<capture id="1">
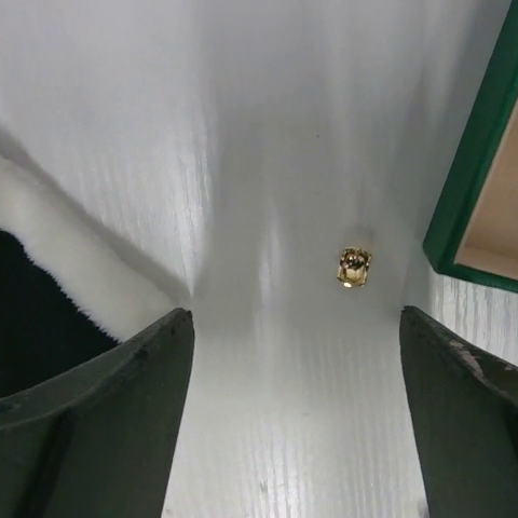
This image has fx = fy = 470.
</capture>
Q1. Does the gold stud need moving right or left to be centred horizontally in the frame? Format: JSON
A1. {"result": "left"}

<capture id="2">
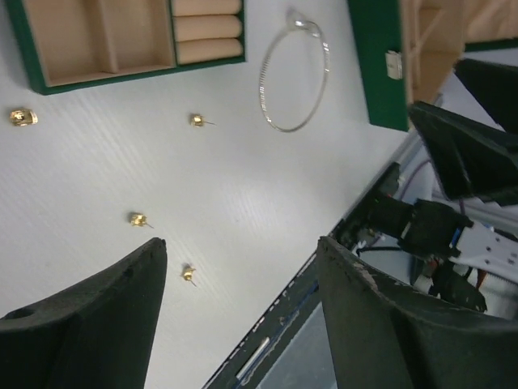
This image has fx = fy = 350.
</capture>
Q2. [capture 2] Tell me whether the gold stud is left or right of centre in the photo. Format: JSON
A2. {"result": "left"}

